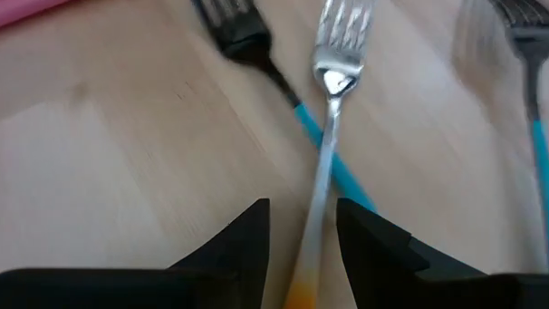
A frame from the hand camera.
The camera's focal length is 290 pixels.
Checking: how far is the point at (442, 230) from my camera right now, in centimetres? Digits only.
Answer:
11.3
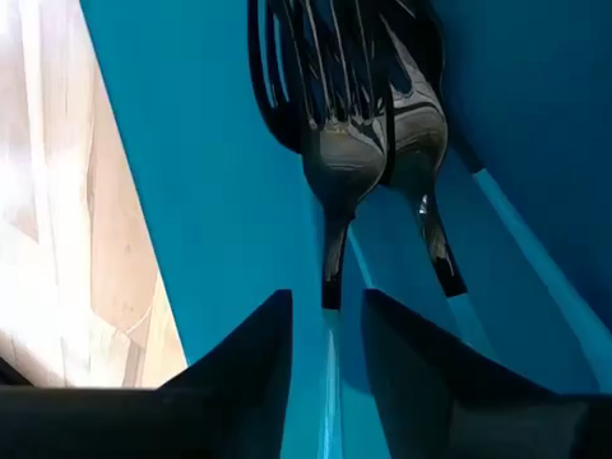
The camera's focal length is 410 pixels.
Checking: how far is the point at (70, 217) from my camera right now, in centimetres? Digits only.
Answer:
22.3
